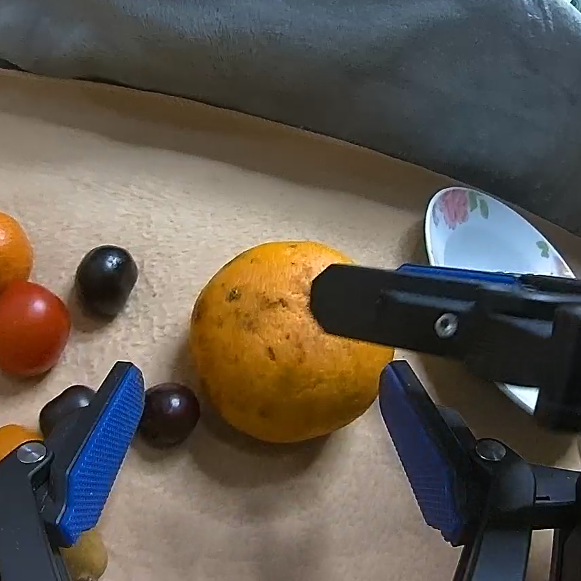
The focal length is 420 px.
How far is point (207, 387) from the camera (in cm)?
13.4
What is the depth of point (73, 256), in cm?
16.6
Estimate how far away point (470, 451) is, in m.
0.072
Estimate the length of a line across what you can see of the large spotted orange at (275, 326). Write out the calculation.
Real size ≈ 6.9 cm
Edges: (241, 252), (325, 436)
Size in the image = √((325 - 241)² + (436 - 252)²) = 202 px
